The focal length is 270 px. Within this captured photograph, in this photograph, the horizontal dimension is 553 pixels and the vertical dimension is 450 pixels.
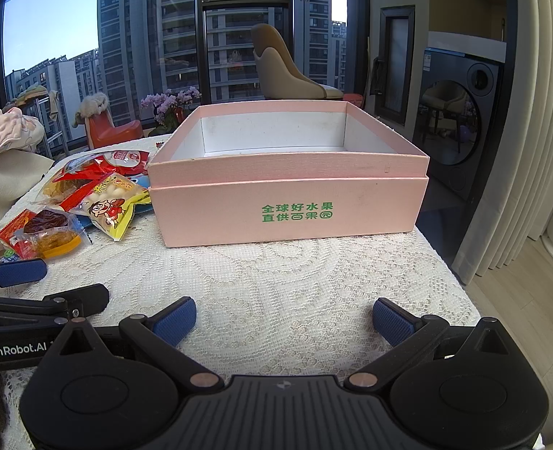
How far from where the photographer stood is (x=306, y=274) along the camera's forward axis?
17.4cm

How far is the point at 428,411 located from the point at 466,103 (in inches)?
63.84

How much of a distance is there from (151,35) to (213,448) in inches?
99.75

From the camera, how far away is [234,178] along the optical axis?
0.14 metres

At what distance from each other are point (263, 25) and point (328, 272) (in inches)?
65.75

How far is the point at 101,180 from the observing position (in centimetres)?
20.9

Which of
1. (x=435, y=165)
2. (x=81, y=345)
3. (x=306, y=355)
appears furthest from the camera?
(x=435, y=165)

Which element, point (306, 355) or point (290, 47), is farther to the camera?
point (290, 47)

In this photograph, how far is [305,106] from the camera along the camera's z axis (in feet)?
1.05

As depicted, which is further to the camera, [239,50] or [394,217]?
[239,50]

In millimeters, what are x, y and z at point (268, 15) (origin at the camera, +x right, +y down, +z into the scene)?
(-87, -1721, 1720)

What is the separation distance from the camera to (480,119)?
1.03 m

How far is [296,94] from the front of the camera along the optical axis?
4.986ft

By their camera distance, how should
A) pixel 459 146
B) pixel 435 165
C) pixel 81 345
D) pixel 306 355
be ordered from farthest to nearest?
1. pixel 435 165
2. pixel 459 146
3. pixel 306 355
4. pixel 81 345

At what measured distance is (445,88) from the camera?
121.7cm

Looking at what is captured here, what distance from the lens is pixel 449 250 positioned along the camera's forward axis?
972mm

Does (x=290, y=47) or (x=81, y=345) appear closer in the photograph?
(x=81, y=345)

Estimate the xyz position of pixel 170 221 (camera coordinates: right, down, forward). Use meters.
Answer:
(-0.066, -0.003, 0.160)

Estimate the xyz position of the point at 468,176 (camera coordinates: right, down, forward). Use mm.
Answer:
(1061, -283, 1207)

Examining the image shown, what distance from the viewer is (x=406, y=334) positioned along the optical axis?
0.294 feet

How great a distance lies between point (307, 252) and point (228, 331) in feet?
0.26

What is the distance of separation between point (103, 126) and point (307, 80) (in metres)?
1.41

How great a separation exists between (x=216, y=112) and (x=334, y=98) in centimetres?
156.6
